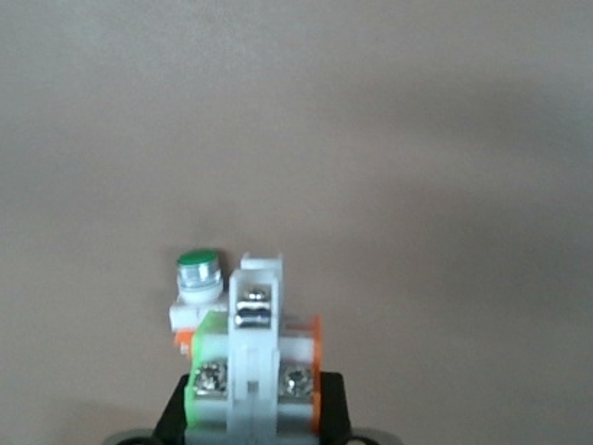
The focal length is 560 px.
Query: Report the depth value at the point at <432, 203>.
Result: 34.1 cm
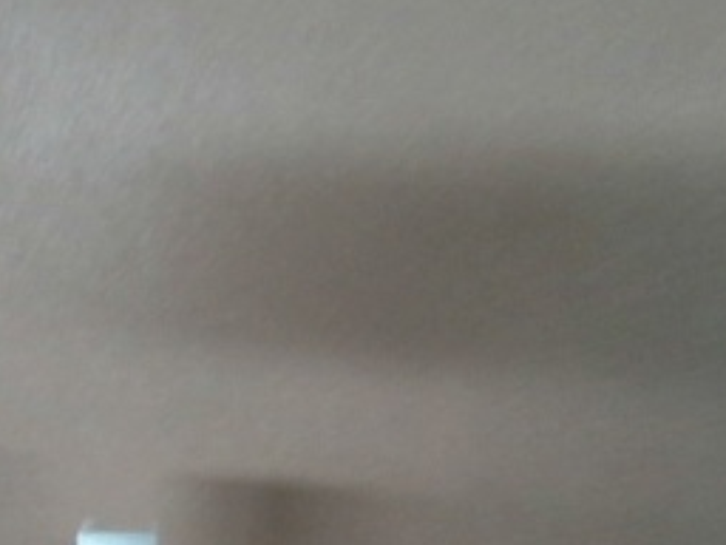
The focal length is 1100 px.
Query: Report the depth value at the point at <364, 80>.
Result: 17.8 cm
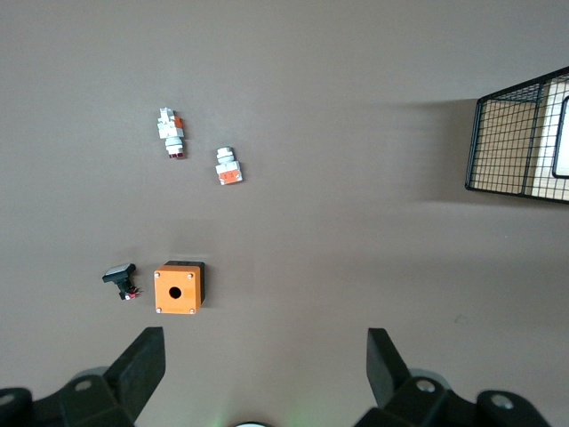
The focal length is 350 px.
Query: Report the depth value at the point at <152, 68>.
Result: 59.5 cm
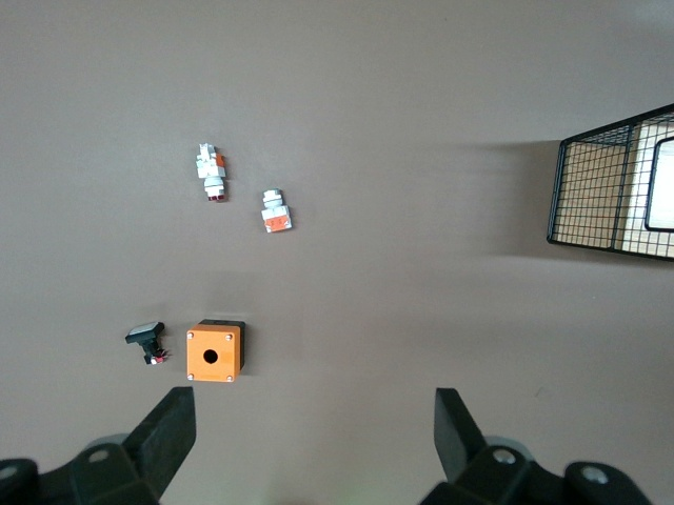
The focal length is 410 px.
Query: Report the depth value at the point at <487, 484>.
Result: 9.3 cm
